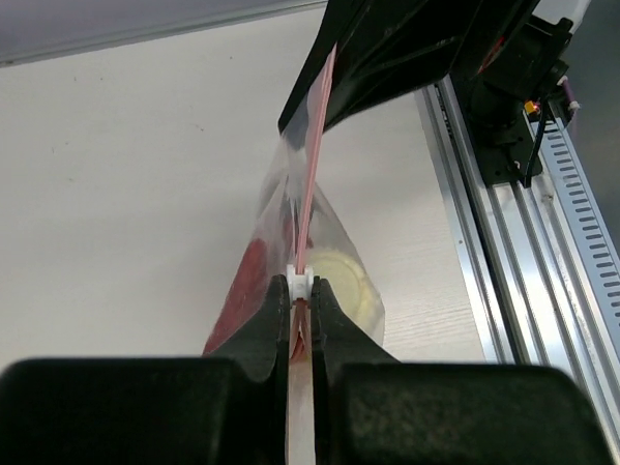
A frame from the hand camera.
Nearer to camera: the surface at (589, 148), or the surface at (361, 37)? The surface at (361, 37) is nearer the lens.
Does the gap between the lens and the pink zipper at pixel (312, 162) exceed 0.06 m? (yes/no) yes
Does the surface at (126, 254) sit beyond the 0.4 m mark from the camera? (yes/no) yes
Work out how far the surface at (51, 184) is from the camera's viewpoint. Roughly is fine. It's 0.55 m away.
depth of the surface at (173, 85)
Roughly is fine. 0.59 m from the camera.
Work out how far the surface at (568, 3) is from the camera's viewpoint. Roughly is fine. It's about 0.36 m away.
Camera-to-surface at (396, 132) range? Roughly is fine. Somewhere near 0.53 m.
